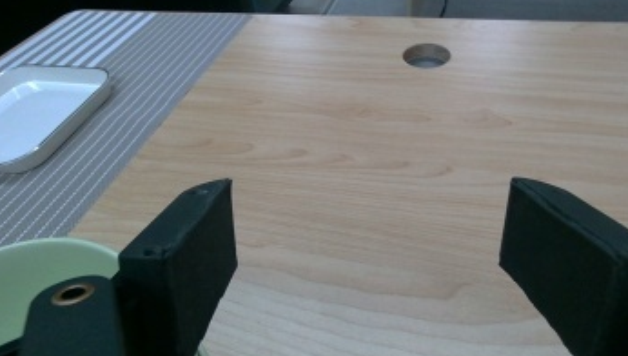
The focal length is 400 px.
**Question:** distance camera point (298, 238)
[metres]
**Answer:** 0.277

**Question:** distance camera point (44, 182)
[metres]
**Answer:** 0.354

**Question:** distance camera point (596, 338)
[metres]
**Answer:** 0.066

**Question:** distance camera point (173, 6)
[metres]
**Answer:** 1.411

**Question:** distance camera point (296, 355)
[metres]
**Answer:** 0.223

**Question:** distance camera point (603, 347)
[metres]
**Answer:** 0.065

